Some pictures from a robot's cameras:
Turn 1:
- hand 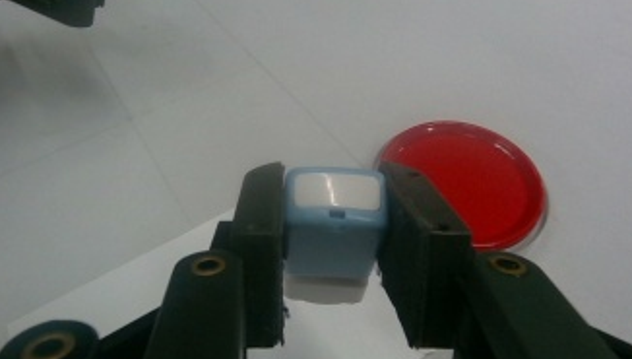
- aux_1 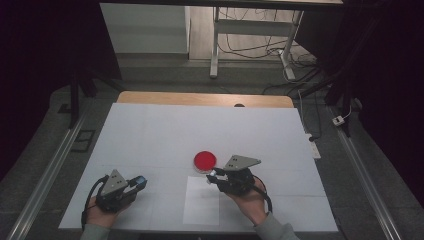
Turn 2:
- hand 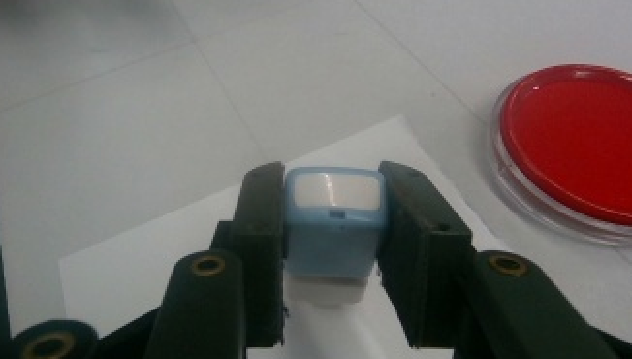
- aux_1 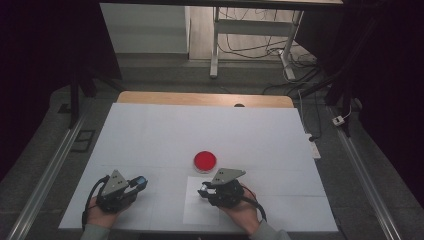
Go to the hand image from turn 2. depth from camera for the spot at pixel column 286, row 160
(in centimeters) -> About 17.8 cm from the camera.
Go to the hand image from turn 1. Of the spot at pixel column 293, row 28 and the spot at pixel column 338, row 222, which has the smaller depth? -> The spot at pixel column 338, row 222, it seems.
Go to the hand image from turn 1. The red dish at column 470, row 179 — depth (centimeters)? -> 20.4 cm.
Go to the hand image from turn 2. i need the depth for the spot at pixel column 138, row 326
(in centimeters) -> 6.6 cm or so.
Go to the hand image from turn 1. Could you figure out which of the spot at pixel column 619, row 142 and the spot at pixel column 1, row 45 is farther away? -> The farther one is the spot at pixel column 1, row 45.
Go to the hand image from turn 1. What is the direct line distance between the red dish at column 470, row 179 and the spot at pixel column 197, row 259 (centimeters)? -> Approximately 16.3 cm.
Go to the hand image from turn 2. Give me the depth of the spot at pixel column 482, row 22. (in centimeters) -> About 22.7 cm from the camera.
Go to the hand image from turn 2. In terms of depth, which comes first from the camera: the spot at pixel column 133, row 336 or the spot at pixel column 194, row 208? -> Looks like the spot at pixel column 133, row 336.
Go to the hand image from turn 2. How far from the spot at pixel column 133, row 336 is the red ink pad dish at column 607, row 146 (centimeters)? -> About 17.5 cm.
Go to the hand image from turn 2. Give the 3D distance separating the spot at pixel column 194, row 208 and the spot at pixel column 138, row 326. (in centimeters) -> My estimate is 10.2 cm.
